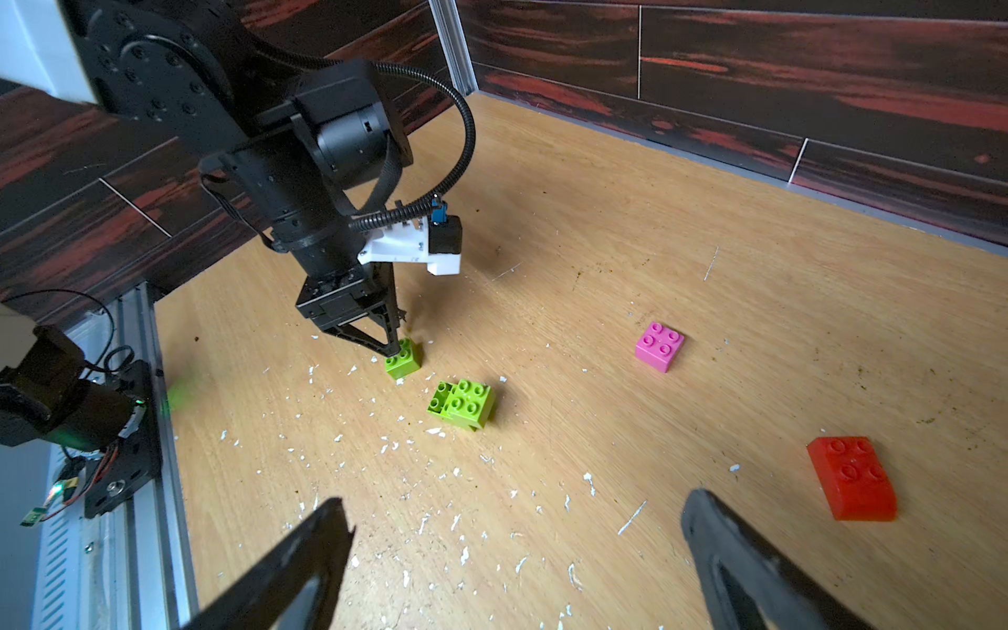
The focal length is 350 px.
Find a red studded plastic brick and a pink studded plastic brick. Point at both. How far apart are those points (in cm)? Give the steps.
Red studded plastic brick: at (845, 460), depth ≈ 24.3 cm
Pink studded plastic brick: at (659, 344), depth ≈ 32.2 cm
Difference across the image ≈ 11.7 cm
Depth difference = 32.2 - 24.3 = 7.9 cm
Distance = sqrt(difference across the image^2 + depth difference^2) = sqrt(11.7^2 + 7.9^2) = 14.1 cm
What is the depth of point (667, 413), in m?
0.30
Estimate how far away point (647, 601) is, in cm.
23.9
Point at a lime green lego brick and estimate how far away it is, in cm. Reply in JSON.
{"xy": [404, 364], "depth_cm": 37.9}
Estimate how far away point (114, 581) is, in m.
0.33
